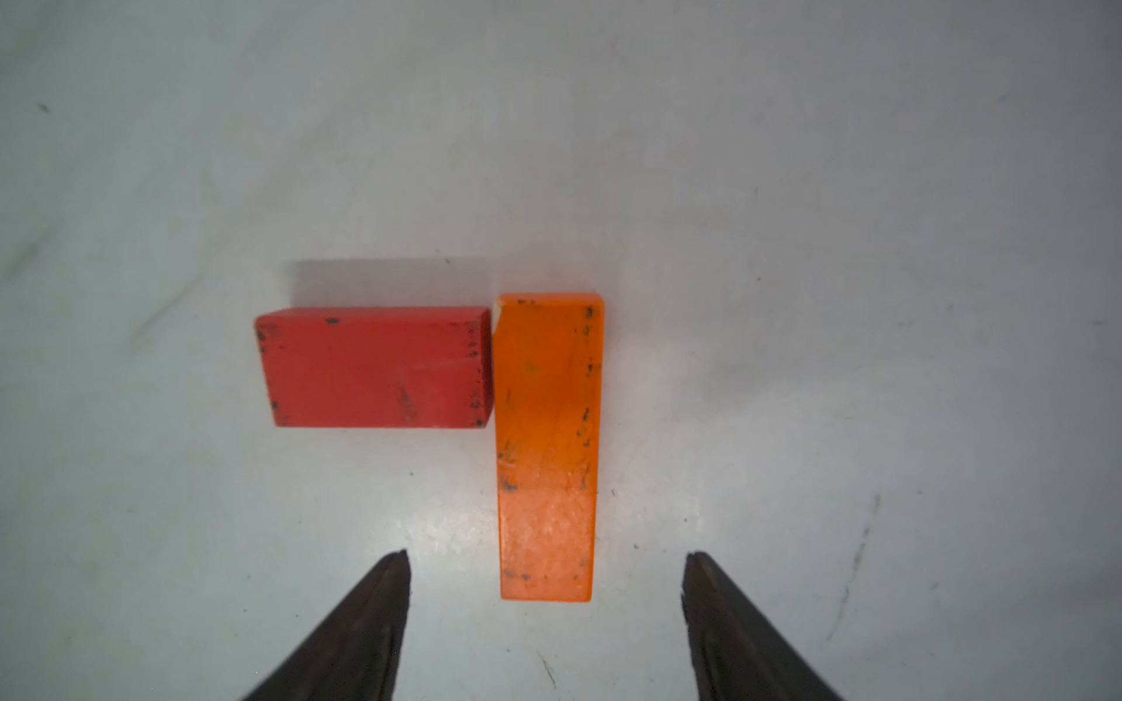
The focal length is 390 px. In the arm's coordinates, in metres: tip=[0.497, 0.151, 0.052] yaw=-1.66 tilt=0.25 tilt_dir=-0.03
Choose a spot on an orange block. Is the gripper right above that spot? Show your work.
Orange block: pixel (547, 448)
Going straight down, the gripper lands at: (550, 531)
Gap right in the picture: about 0.000 m
Gap up in the picture: about 0.024 m
Picture right, in the arm's axes = (cos(yaw), sin(yaw)) = (cos(-1.66), sin(-1.66)) = (-0.089, -0.996)
Picture up, in the arm's axes = (-sin(yaw), cos(yaw)) = (0.996, -0.089)
Move = gap right * picture right + gap up * picture up = 0.000 * (-0.089, -0.996) + 0.024 * (0.996, -0.089) = (0.024, -0.002) m
Target = tip + move = (0.497, 0.151) + (0.024, -0.002) = (0.521, 0.149) m
Distance to move = sqrt(0.024^2 + (-0.002)^2) = 0.024 m
Lined up (within 0.02 m)? 0.024 >= 0.02, so no
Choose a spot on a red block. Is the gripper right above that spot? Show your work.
Red block: pixel (373, 367)
Going straight down, the gripper lands at: (550, 531)
Gap right in the picture: about -0.046 m
Gap up in the picture: about 0.044 m
Picture right, in the arm's axes = (cos(yaw), sin(yaw)) = (cos(-1.66), sin(-1.66)) = (-0.089, -0.996)
Picture up, in the arm's axes = (-sin(yaw), cos(yaw)) = (0.996, -0.089)
Move = gap right * picture right + gap up * picture up = -0.046 * (-0.089, -0.996) + 0.044 * (0.996, -0.089) = (0.048, 0.042) m
Target = tip + move = (0.497, 0.151) + (0.048, 0.042) = (0.545, 0.193) m
Distance to move = sqrt(0.048^2 + 0.042^2) = 0.064 m
Lined up (within 0.02 m)? 0.064 >= 0.02, so no
